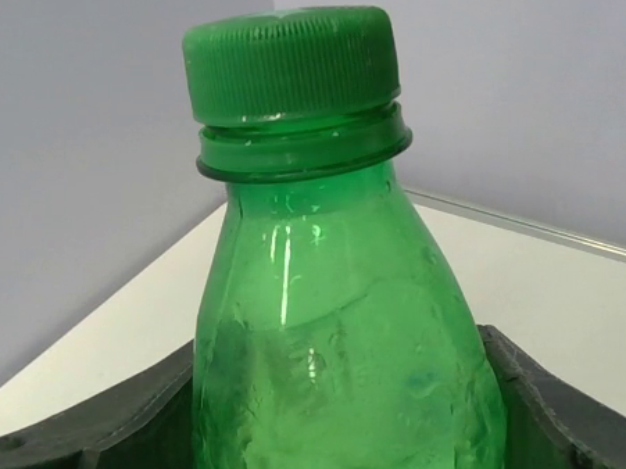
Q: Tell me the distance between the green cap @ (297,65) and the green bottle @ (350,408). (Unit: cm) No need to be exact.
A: 5 centimetres
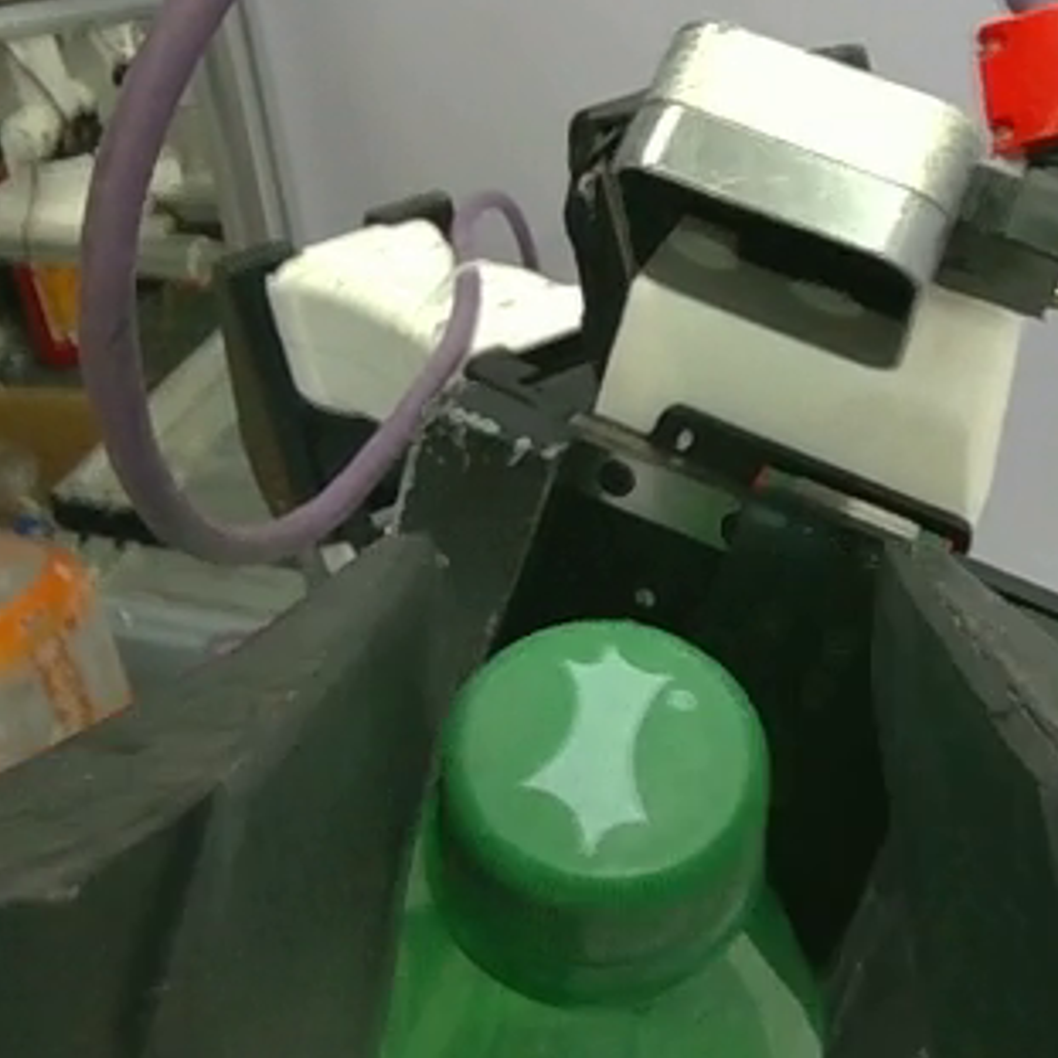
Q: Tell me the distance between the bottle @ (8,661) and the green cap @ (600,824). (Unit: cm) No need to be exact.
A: 75 centimetres
